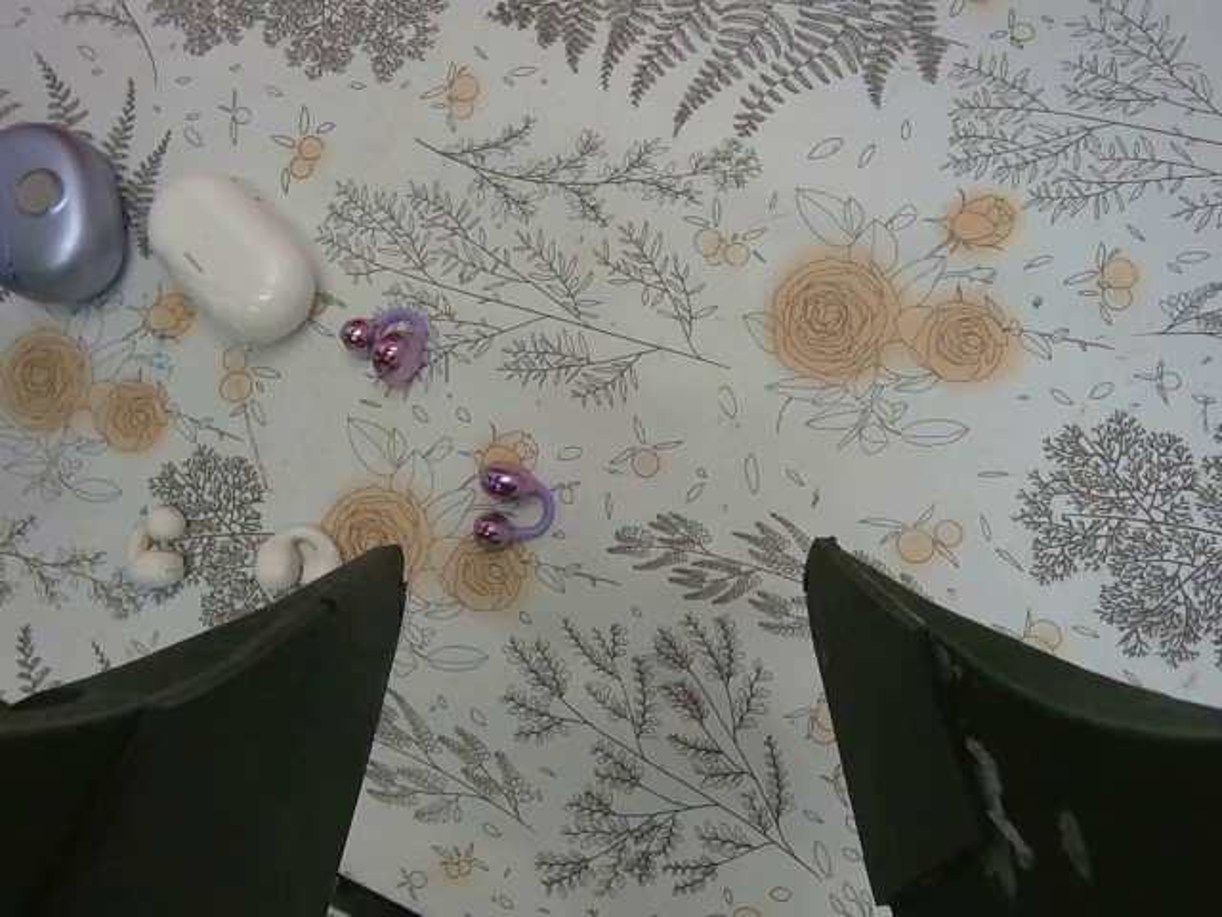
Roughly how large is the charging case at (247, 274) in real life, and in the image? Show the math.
True span ≈ 6.5 cm
Opposite edges: (176, 180), (290, 331)
Span in pixels = √((290 − 176)² + (331 − 180)²) = 189 px
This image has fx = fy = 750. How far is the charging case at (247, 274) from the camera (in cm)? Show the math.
Distance from the camera = focal length × true span ÷ span in pixels = 750 × 6.5 ÷ 189 = 25.8 cm
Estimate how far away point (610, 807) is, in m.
0.242
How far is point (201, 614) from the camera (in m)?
0.266
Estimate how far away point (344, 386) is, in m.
0.265
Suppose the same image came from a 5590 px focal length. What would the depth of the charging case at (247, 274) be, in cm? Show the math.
Distance from the camera = focal length × true span ÷ span in pixels = 5590 × 6.5 ÷ 189 = 192.2 cm
